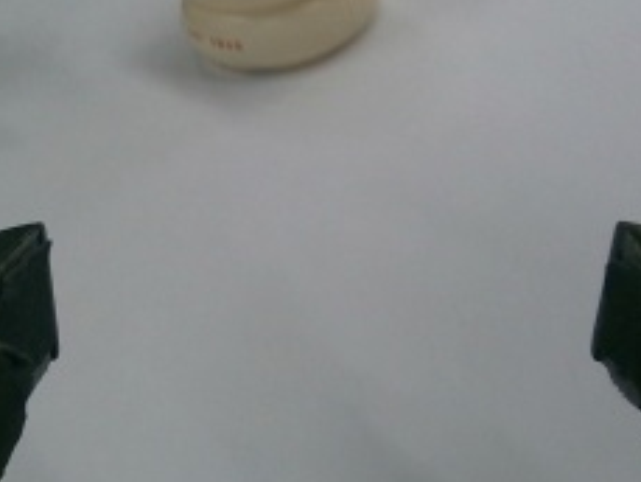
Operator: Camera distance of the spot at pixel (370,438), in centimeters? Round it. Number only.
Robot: 17
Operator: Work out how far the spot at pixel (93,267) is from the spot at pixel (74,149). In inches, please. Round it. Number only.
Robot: 3
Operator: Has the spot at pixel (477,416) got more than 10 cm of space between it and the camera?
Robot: yes
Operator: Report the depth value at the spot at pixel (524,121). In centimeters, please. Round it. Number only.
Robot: 24
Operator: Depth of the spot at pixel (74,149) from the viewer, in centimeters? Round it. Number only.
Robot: 28
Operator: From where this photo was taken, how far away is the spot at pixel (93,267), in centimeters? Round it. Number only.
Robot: 23
